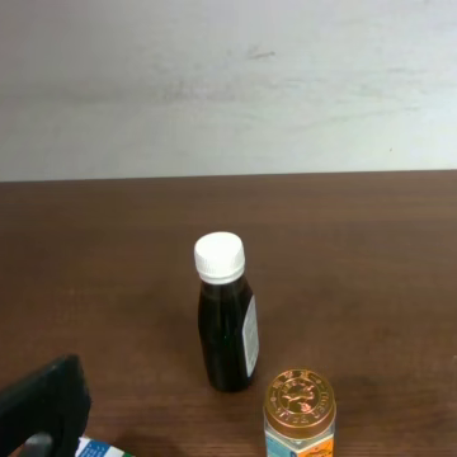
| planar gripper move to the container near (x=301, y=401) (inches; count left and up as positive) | (0, -4) |
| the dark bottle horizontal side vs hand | left |
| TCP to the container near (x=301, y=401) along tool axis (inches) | 4 |
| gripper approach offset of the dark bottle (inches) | 5 |
